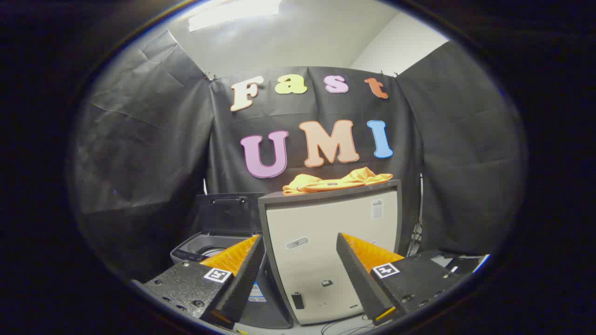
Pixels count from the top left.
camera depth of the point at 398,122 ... 93.1 cm
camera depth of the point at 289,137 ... 87.3 cm
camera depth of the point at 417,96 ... 83.3 cm
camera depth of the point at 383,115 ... 93.2 cm
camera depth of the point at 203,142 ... 75.7 cm
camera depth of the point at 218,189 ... 83.1 cm
